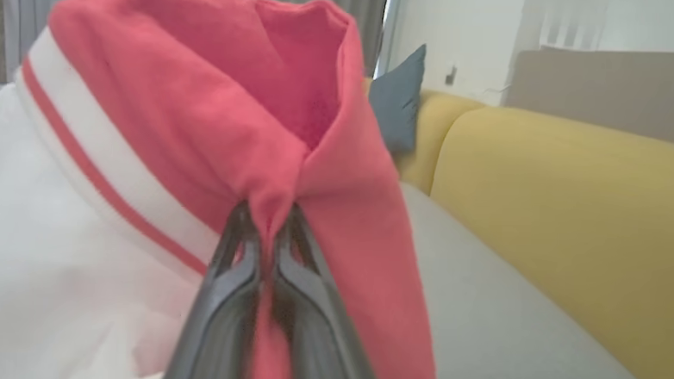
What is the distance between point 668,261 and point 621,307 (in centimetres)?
11.7

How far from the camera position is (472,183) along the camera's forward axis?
1.397 m

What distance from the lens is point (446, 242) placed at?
110.8 centimetres

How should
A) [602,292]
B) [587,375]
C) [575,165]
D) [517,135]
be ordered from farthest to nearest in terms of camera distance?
[517,135] → [575,165] → [602,292] → [587,375]

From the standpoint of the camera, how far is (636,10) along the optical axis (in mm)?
1583

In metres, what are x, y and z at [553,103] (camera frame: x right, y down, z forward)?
(0.739, -0.298, 1.574)

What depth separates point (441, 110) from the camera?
5.691ft

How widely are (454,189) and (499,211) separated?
0.902 ft

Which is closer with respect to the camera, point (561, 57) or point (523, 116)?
point (523, 116)

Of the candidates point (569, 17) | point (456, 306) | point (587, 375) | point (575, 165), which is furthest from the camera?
point (569, 17)

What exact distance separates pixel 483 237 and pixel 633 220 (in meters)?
0.477

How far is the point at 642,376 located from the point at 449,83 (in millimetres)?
1790

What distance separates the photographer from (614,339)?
32.90 inches

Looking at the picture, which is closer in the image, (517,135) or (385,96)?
(517,135)

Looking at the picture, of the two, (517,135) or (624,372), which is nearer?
(624,372)

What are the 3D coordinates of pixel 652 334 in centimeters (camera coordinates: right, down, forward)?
(51.3, 23.8, 76.9)

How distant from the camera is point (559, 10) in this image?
5.660ft

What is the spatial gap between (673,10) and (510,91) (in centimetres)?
54.9

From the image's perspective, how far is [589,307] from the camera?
898 mm

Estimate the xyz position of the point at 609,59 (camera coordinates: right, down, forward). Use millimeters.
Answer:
(796, -384, 1353)

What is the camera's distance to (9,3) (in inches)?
109.78

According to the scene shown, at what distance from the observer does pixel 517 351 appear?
0.710 metres

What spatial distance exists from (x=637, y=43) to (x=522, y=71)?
35.8 cm
